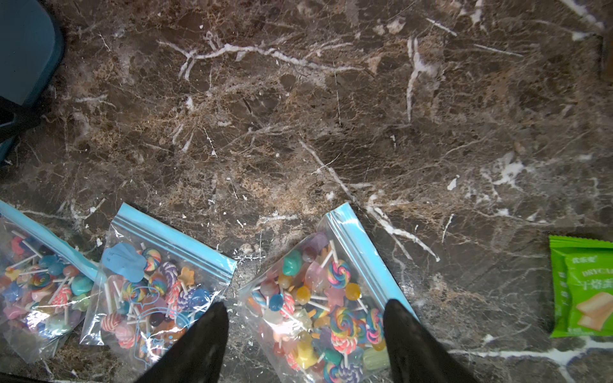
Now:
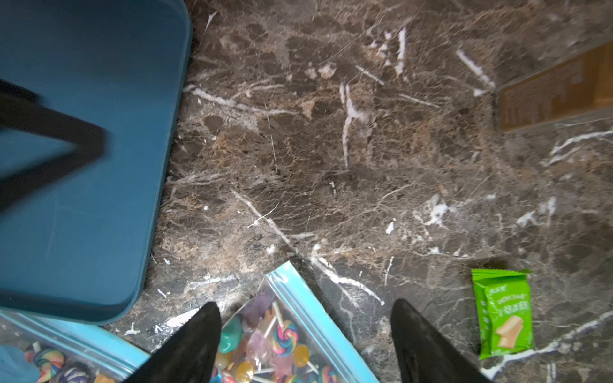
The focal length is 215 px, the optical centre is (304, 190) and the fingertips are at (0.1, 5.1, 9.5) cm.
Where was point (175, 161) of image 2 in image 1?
[255, 114]
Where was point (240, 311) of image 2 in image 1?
[300, 245]
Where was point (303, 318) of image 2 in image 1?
[357, 258]
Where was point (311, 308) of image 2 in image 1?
[365, 251]
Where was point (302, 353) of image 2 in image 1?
[353, 289]
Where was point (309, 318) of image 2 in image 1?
[362, 260]
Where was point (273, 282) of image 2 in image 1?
[332, 221]
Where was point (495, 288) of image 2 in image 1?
[579, 257]
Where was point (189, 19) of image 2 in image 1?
out of view
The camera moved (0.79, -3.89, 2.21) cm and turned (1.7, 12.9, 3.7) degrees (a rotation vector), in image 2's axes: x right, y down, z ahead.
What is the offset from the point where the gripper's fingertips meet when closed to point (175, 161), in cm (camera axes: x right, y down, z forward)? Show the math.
Same point in image 1: (255, 114)
Lens distortion: small, but non-square pixels can throw off triangulation
Depth by eye ≈ 18.8 cm
Right of the camera = (x - centre x) · depth / focal length = (175 - 304) · 18.8 / 215 = -11.3 cm
Down from the camera = (y - centre y) · depth / focal length = (161 - 190) · 18.8 / 215 = -2.5 cm
From the fingertips = (right, down, depth) - fingertips = (-11.3, -2.5, 18.8) - (0.1, 5.1, 9.5) = (-11.4, -7.6, 9.3) cm
Would the fingertips close on that exact spot? no
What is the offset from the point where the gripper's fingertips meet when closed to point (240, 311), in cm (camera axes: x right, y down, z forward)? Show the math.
Same point in image 1: (300, 245)
Lens distortion: small
Corrected for the turn = (300, 245) rotated by (-1.7, -12.9, -3.7) degrees = (254, 255)
Disparity in y = 255 - 311 = -56 px
Pixels from centre = 255 - 190 = 65 px
Depth = (focal length · move down - pixels from centre · move ahead) / disparity = (215 · (-3.89) - 65 · 2.21) / (-56) = (-836.35 - 143.65) / (-56) = -980 / (-56) = 17.5 cm
Right of the camera ≈ -5.2 cm
Down from the camera ≈ 9.3 cm
From the fingertips = (right, down, depth) - fingertips = (-5.2, 9.3, 17.5) - (0.1, 5.1, 9.5) = (-5.3, 4.2, 8.0) cm
Would the fingertips close on that exact spot? no
